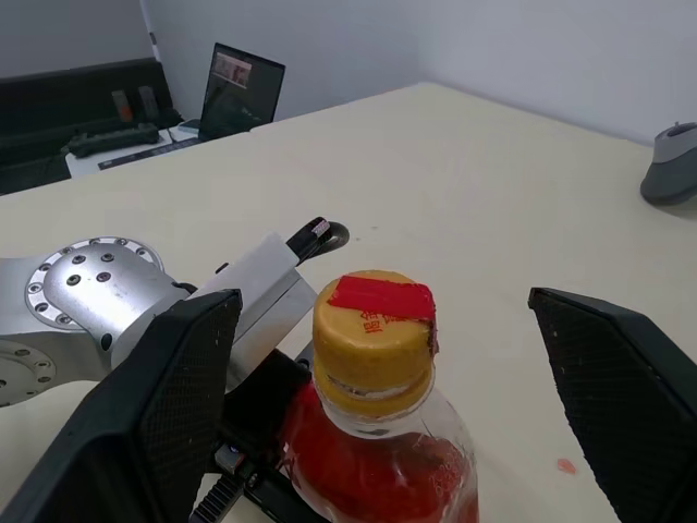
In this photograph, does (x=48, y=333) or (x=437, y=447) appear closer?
(x=437, y=447)

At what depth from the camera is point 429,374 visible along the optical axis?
3.77 inches

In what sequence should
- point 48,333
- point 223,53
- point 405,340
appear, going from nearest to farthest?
point 405,340 → point 48,333 → point 223,53

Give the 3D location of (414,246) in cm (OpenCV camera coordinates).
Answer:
(7.0, -1.1, 41.2)

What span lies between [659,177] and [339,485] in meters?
0.458

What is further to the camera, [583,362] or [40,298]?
[40,298]

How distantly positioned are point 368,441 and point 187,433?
52mm

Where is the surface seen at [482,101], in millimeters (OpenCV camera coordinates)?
(247, -271, 746)

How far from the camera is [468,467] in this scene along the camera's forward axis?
0.120m

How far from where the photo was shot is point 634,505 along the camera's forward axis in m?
0.068

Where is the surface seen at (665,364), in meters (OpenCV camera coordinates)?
(0.050, 0.017, 0.065)

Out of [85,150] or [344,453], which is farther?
[85,150]

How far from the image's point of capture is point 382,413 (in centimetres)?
9.7

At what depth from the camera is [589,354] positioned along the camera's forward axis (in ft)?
0.262

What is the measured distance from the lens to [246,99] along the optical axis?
939 millimetres

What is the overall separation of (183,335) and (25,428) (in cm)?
29.7

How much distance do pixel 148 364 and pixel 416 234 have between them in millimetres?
378

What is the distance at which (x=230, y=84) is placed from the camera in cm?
97.7

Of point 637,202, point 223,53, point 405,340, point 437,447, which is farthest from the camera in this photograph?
point 223,53

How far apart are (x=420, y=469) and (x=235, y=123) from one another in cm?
97.6

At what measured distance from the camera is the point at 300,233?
151 mm

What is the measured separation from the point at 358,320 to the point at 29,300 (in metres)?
0.166

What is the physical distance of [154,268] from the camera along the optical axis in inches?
7.72
